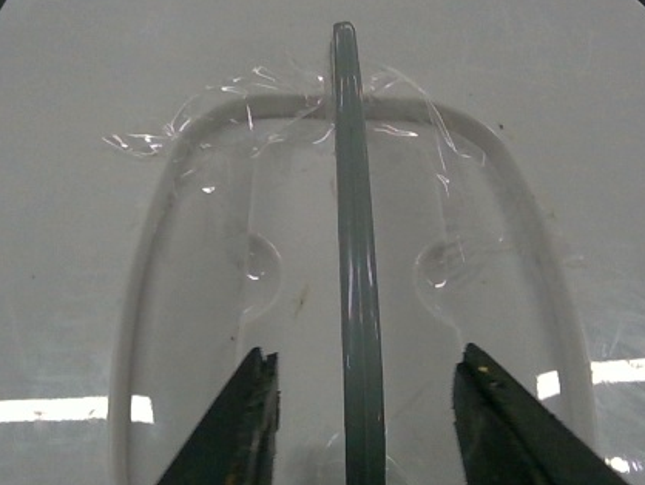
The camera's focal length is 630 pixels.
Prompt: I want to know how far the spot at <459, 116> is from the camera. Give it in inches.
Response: Looks like 6.9 inches.

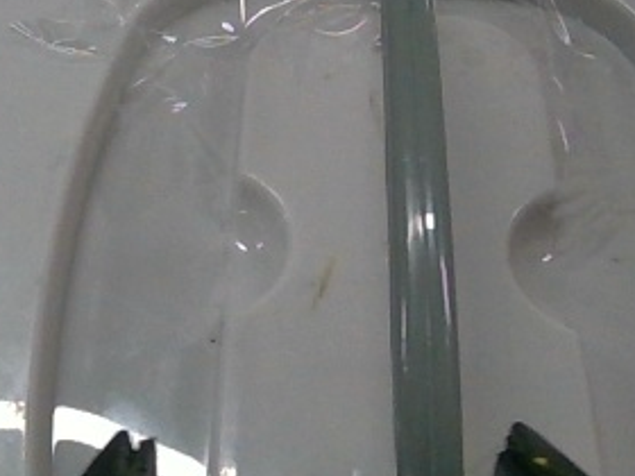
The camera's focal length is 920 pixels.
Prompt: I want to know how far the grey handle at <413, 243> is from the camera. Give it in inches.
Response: Looks like 4.6 inches.

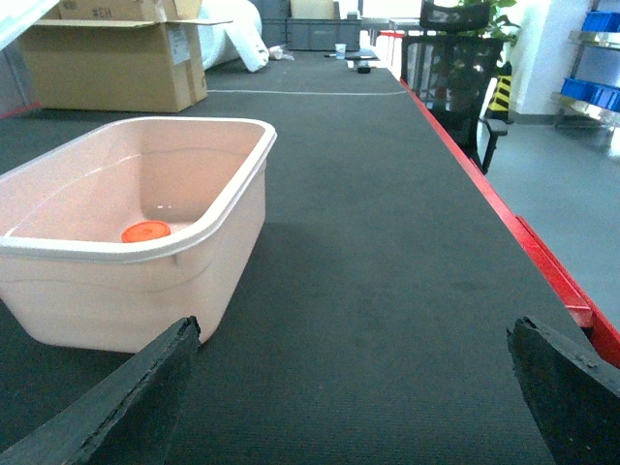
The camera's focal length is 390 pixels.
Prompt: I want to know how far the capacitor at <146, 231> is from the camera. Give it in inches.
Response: Looks like 15.8 inches.

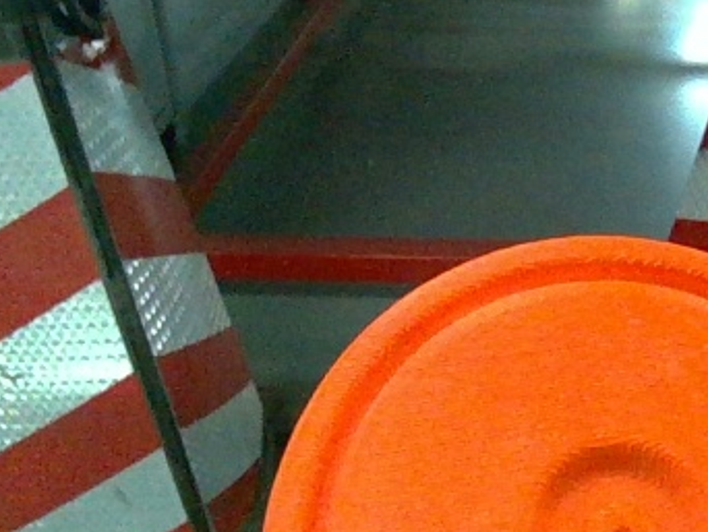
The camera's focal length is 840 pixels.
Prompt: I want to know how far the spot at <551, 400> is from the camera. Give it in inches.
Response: Looks like 2.5 inches.

